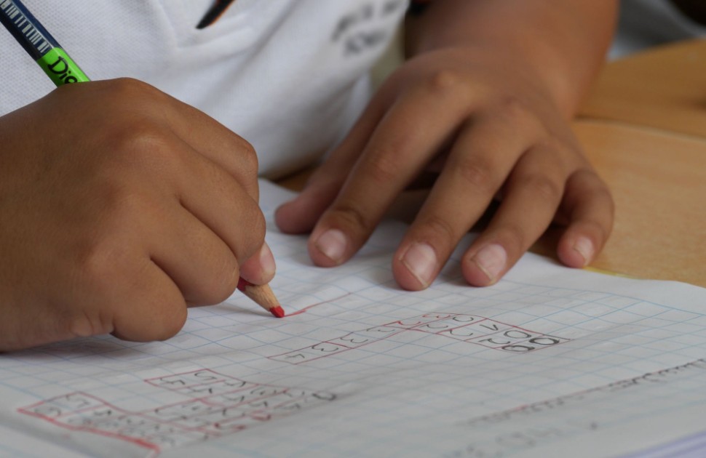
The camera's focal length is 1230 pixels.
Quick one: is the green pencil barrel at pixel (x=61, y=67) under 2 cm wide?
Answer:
yes
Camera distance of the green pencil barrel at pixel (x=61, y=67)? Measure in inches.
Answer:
roughly 10.4 in
